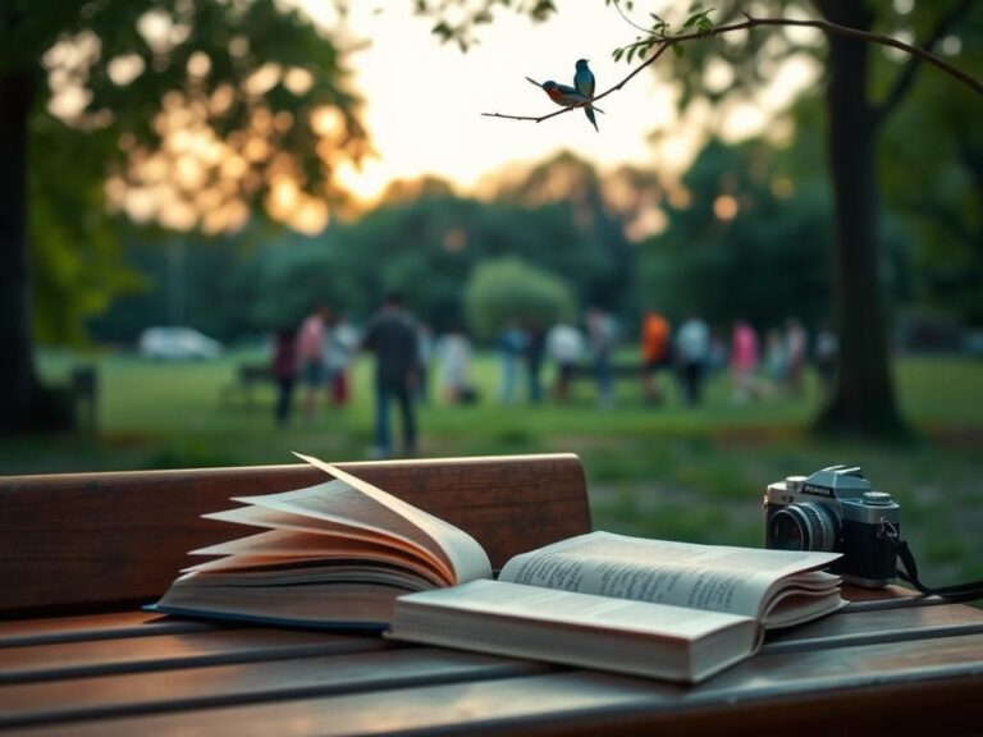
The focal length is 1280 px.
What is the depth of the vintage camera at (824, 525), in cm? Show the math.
Edge pixels: (764, 525), (900, 525)
True size ≈ 20.7 cm
Size in pixels = 900 − 764 = 136 px
Depth = focal length × true size / size in pixels = 1280 × 20.7 / 136 = 194.8 cm
